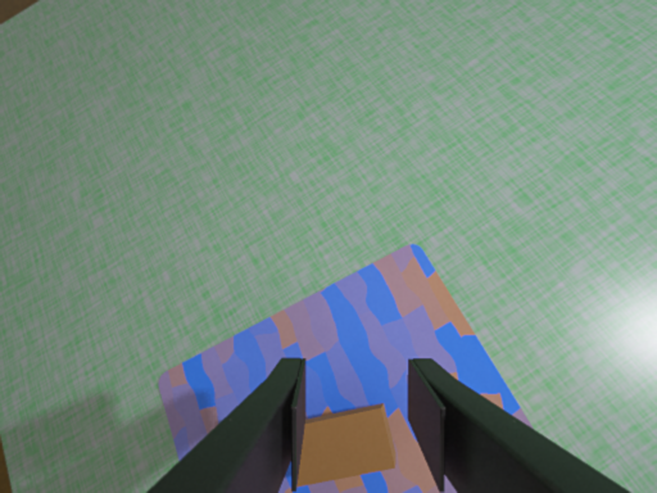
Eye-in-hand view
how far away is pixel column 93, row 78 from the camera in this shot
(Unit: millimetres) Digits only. 380
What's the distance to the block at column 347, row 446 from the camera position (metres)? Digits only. 0.204
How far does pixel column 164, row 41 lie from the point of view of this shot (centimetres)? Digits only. 37.7
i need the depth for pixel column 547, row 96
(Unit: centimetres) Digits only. 28.4
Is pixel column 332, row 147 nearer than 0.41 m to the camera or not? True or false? true
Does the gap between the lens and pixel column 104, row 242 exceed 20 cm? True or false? true
